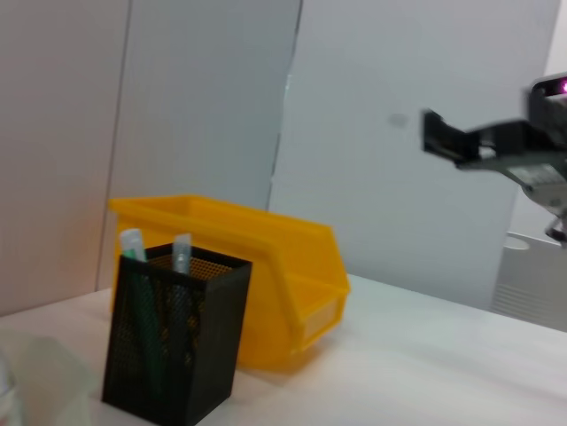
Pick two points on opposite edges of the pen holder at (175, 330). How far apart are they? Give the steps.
True size ≈ 9.5 cm
Opposite edges: (112, 325), (238, 346)
Apparent size = √((238 - 112)² + (346 - 325)²) = 128 px
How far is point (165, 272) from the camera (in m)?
0.362
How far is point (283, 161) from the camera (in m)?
0.963
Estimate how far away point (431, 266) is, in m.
0.900
